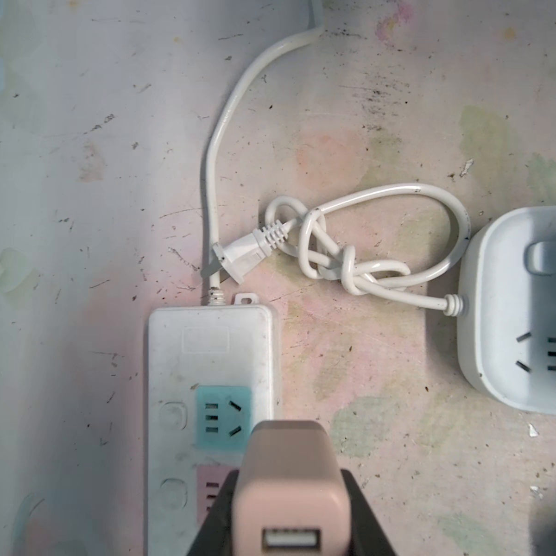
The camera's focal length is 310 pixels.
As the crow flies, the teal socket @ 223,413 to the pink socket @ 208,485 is 4 cm.
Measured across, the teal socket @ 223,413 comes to 3 cm.
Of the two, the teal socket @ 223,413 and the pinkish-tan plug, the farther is the teal socket.
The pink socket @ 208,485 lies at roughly 18 cm from the camera.
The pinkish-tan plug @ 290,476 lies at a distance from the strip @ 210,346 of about 12 cm.
